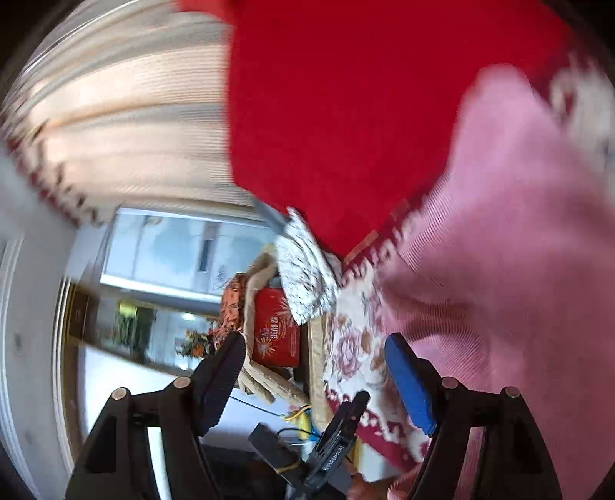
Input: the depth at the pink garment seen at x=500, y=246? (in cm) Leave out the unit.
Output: 18.2
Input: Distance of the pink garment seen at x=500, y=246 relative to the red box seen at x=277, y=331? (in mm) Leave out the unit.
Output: 776
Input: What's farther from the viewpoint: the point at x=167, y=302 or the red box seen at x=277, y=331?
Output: point at x=167, y=302
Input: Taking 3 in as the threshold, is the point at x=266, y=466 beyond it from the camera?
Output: Yep
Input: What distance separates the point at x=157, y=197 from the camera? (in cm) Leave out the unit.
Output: 112.1
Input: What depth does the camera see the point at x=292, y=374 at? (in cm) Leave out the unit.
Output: 88.4
